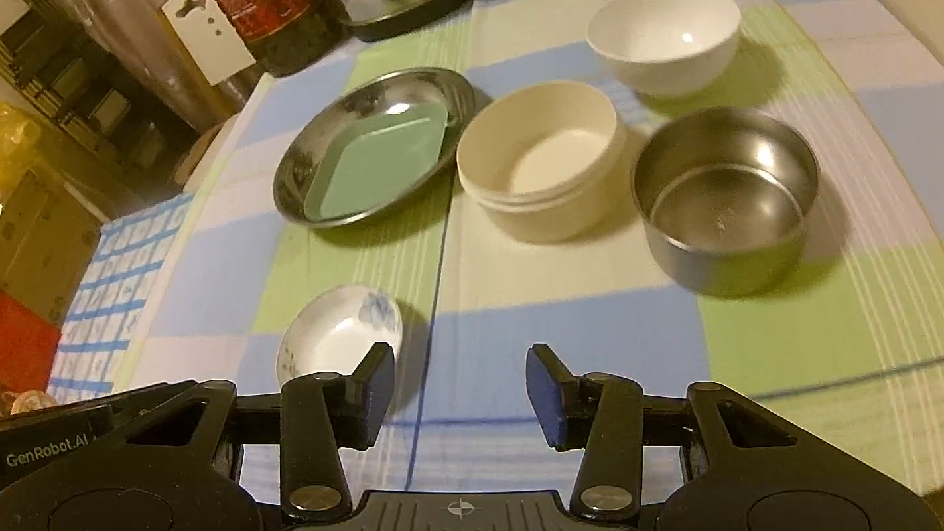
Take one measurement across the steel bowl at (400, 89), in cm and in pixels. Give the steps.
Real size ≈ 21.5 cm
Edge pixels: (282, 215), (467, 80)
Size in pixels = √((467 − 282)² + (215 − 80)²) = 229 px
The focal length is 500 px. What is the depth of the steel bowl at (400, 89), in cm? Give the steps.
Depth = focal length × real size ÷ size in pixels = 500 × 21.5 ÷ 229 = 46.9 cm
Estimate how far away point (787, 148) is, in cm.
25.1
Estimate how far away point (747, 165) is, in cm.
28.7
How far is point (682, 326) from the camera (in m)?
0.26
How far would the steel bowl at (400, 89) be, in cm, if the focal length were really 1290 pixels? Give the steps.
Depth = focal length × real size ÷ size in pixels = 1290 × 21.5 ÷ 229 = 121.1 cm
